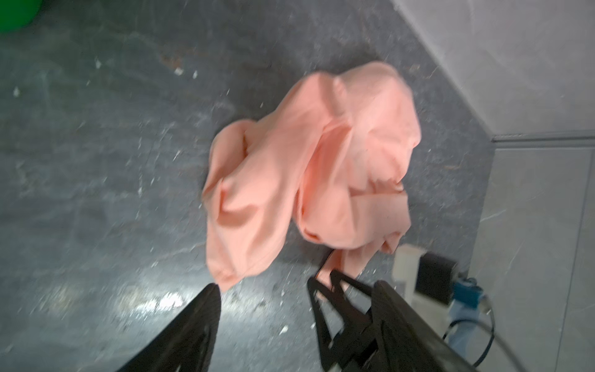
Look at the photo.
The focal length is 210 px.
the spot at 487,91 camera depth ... 510 mm
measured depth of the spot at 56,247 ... 166 mm
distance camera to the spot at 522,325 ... 552 mm
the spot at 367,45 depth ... 326 mm
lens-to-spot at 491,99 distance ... 533 mm
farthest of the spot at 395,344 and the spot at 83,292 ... the spot at 83,292
